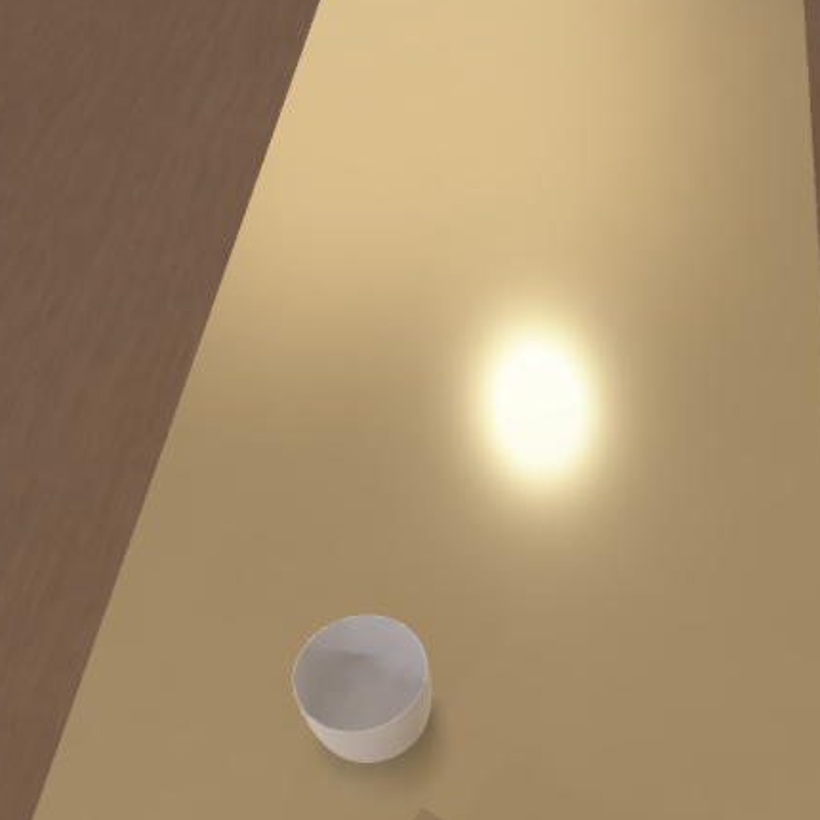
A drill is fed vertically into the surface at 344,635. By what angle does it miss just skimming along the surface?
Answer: About 3 degrees.
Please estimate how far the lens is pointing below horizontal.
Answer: About 46 degrees.
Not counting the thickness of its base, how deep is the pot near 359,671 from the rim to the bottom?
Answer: About 5 centimeters.
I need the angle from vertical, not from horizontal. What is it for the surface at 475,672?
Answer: About 90 degrees.
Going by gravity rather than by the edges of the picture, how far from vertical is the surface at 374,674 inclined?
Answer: About 90 degrees.
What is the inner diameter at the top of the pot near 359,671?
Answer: About 10 centimeters.
